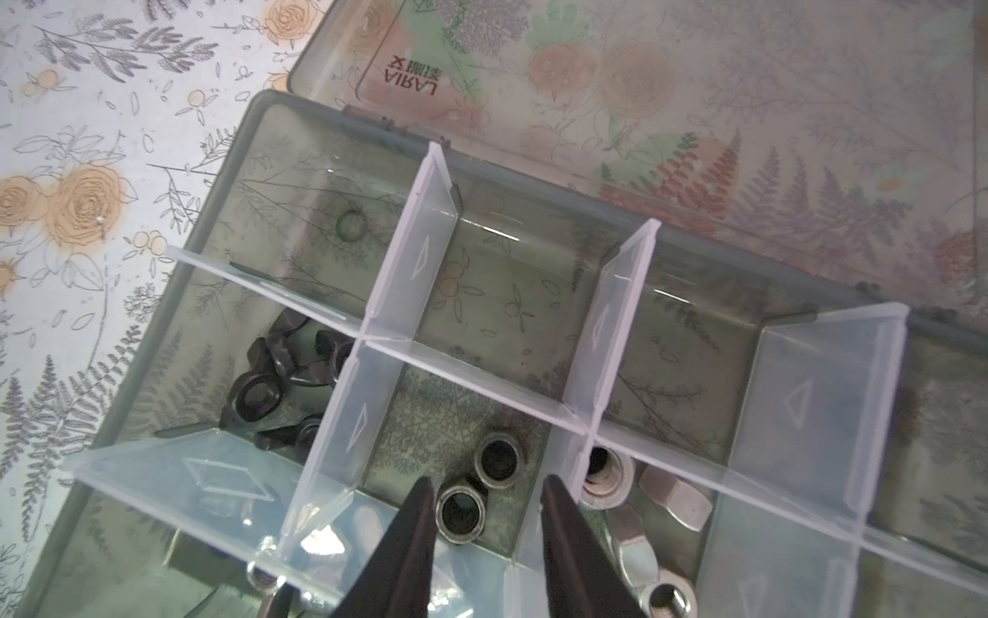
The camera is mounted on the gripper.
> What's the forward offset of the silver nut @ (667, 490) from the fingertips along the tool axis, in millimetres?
21 mm
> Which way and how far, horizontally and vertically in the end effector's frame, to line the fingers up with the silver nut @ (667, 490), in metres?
0.066 m to the right / 0.027 m down
